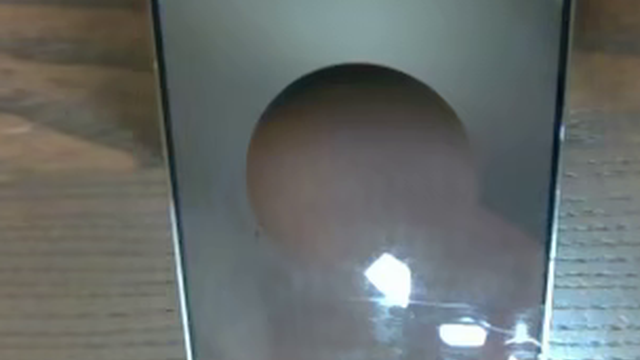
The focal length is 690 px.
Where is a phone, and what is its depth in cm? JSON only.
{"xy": [363, 15], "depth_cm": 12.3}
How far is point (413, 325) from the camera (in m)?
0.144
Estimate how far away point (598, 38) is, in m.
0.134
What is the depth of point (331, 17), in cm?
12.3
